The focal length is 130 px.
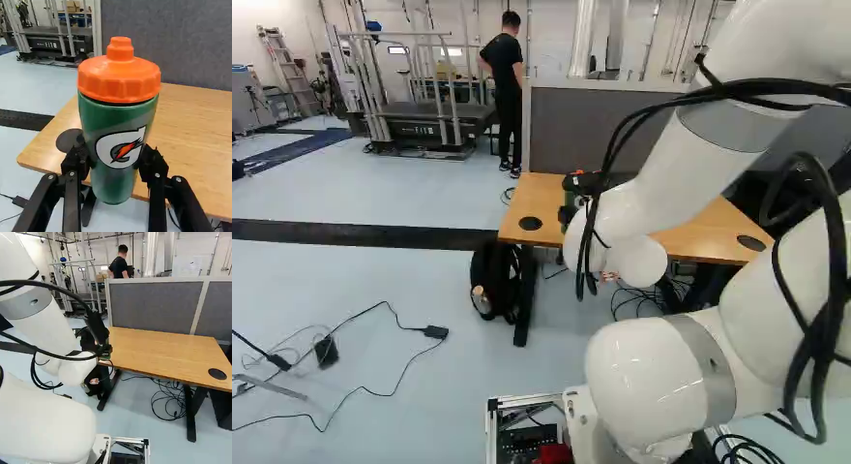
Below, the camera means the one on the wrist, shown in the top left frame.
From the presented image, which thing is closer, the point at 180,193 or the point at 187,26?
the point at 180,193

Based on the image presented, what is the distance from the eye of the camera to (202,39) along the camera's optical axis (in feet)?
1.945

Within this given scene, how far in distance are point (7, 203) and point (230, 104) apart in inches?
56.92

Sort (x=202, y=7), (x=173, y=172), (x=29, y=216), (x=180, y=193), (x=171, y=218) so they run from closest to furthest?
(x=29, y=216) → (x=180, y=193) → (x=173, y=172) → (x=202, y=7) → (x=171, y=218)

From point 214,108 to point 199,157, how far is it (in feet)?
0.989

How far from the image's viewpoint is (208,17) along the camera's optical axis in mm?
543

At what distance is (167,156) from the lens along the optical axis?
0.342m

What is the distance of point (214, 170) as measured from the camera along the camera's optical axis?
1.037ft

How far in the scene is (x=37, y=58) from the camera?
9.892ft

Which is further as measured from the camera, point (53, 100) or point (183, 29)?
point (53, 100)

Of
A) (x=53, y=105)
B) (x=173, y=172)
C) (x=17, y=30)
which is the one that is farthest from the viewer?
(x=17, y=30)

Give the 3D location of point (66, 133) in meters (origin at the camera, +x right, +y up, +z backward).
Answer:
(-0.158, -0.056, -0.392)

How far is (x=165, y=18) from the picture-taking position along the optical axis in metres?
0.582

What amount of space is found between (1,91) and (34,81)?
49.9cm

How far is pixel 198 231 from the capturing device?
7.7 centimetres

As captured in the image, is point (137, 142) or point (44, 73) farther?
point (44, 73)

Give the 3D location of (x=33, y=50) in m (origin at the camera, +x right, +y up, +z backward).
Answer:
(-1.722, 1.364, -2.616)

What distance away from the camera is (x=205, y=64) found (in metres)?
0.648

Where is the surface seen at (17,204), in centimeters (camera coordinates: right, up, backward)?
(-67.5, -60.6, -80.8)

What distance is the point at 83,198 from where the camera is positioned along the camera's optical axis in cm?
87.1

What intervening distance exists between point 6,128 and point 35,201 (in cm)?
169.1

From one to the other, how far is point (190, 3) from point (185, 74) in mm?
298

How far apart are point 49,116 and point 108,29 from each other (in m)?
1.235
